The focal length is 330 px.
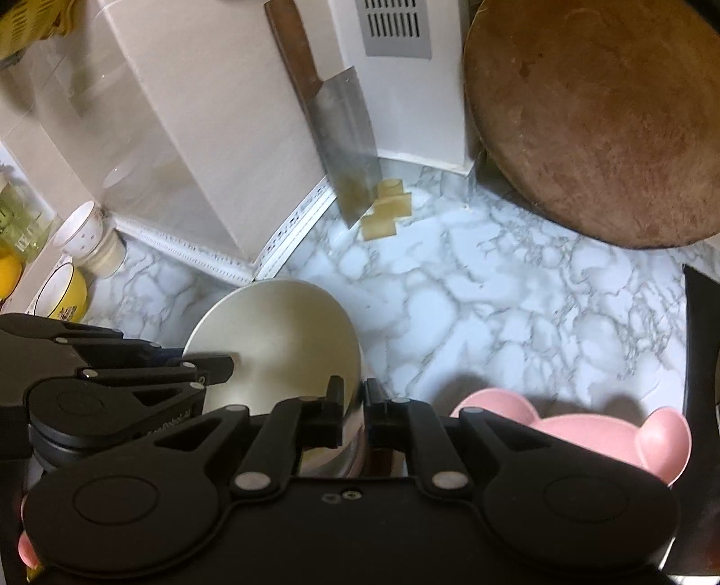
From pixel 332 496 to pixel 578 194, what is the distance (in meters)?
0.417

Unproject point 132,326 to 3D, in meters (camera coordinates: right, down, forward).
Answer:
(-0.340, 0.031, 0.432)

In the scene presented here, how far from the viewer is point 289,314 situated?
192mm

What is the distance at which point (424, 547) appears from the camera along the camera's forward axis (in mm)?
41

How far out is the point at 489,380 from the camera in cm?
30.4

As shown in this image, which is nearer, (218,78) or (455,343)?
(218,78)

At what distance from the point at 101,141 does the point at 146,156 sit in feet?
0.356

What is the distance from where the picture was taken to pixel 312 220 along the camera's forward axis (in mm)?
381

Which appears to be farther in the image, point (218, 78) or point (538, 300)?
point (538, 300)

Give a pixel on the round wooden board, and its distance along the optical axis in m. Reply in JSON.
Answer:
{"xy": [599, 121], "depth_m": 0.230}

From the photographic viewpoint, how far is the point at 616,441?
7.87 inches

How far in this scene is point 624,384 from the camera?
263 mm

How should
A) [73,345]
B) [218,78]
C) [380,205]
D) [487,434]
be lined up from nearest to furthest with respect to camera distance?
1. [487,434]
2. [73,345]
3. [218,78]
4. [380,205]

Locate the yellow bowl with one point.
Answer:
(63, 288)

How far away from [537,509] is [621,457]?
0.270m

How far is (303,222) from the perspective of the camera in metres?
0.379

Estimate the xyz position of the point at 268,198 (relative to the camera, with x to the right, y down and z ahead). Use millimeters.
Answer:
(-88, -110, 324)

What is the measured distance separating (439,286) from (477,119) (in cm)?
19.7

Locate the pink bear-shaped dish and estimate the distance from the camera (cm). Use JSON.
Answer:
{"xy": [572, 432], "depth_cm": 21.6}

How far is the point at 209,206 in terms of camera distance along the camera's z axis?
10.53 inches
